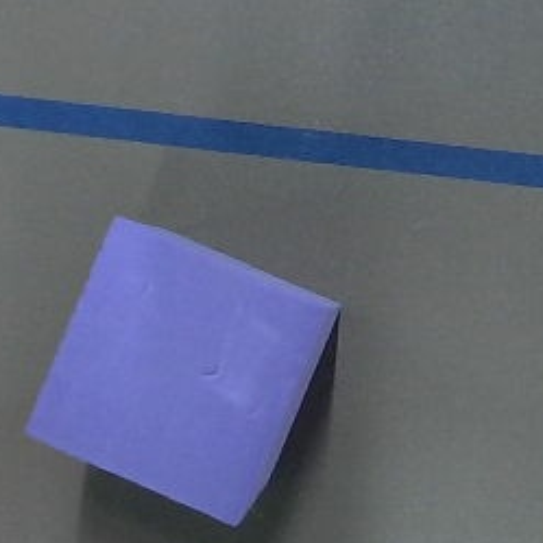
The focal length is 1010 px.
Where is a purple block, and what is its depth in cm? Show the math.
Position in the image: (190, 350)
Opposite edges: (71, 322), (293, 418)
Size in pixels = sqrt((293 - 71)^2 + (418 - 322)^2) = 242 px
Actual size: about 6.2 cm
Depth = focal length * actual size / size in pixels = 1010 * 6.2 / 242 = 25.9 cm
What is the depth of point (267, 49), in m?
0.316
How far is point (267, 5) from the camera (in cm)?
31.6
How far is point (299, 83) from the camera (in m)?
0.316
